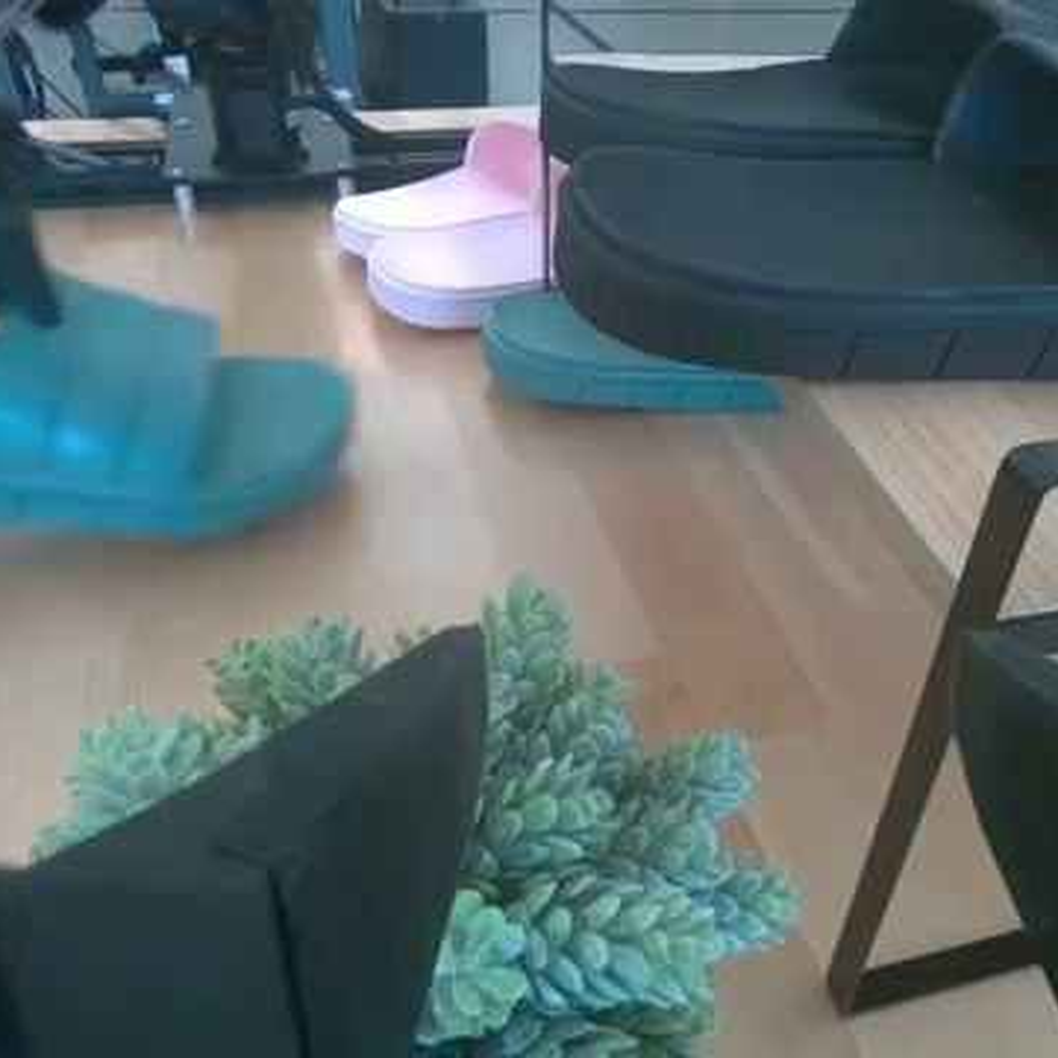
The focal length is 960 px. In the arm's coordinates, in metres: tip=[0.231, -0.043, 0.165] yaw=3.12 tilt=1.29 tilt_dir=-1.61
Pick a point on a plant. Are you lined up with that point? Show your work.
Plant: pixel (606, 900)
Where the gripper would land if it went straight down: (687, 969)
Error right in the image ≈ -0.012 m
Error up in the image ≈ 0.009 m
Image right, in the arm's axes = (cos(yaw), sin(yaw)) = (cos(3.12), sin(3.12)) = (-1.000, 0.022)
Image up, in the arm's axes = (-sin(yaw), cos(yaw)) = (-0.022, -1.000)
Move = error right × image right + error up × image up = -0.012 × (-1.000, 0.022) + 0.009 × (-0.022, -1.000) = (0.012, -0.009) m
Goal = tip + move = (0.231, -0.043) + (0.012, -0.009) = (0.243, -0.052) m
Distance to move = √(0.012² + (-0.009)²) = 0.015 m
Lined up (within 0.02 m)? 0.015 < 0.02, so yes
